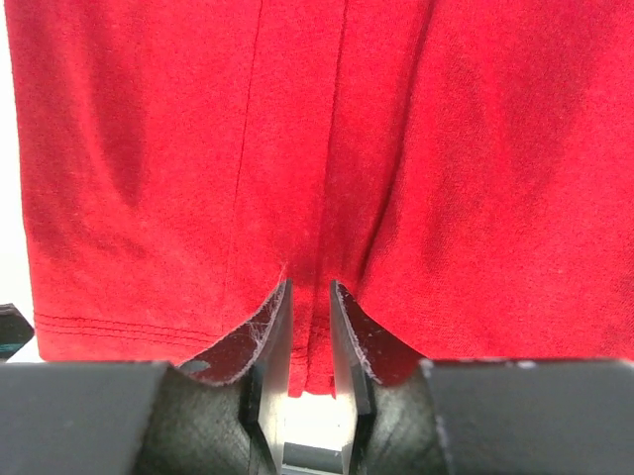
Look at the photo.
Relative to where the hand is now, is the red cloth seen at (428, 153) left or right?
It's right for the red cloth seen at (428, 153).

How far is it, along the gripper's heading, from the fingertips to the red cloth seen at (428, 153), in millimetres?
Close to 32 mm.

